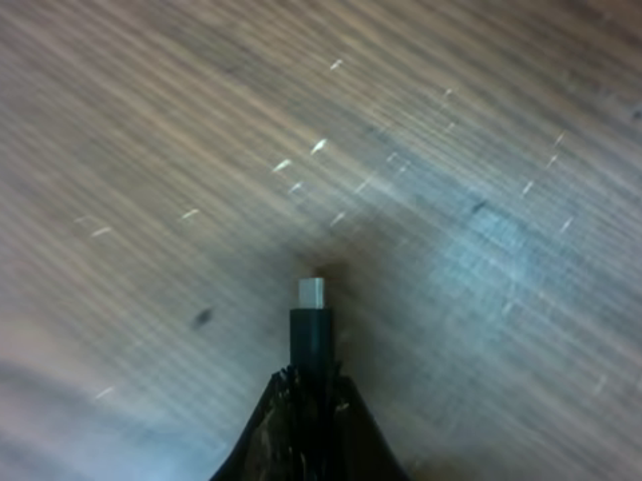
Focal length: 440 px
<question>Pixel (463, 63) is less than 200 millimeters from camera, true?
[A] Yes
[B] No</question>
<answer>A</answer>
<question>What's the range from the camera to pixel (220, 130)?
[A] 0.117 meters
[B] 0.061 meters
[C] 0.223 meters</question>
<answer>A</answer>
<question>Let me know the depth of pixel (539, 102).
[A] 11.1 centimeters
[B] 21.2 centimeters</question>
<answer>A</answer>
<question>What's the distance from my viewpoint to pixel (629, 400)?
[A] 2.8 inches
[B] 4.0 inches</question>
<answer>B</answer>
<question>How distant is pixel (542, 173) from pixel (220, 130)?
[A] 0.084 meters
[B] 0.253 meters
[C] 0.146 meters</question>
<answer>A</answer>
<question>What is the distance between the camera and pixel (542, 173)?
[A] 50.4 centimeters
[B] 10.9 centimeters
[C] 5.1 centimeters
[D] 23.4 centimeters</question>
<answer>B</answer>
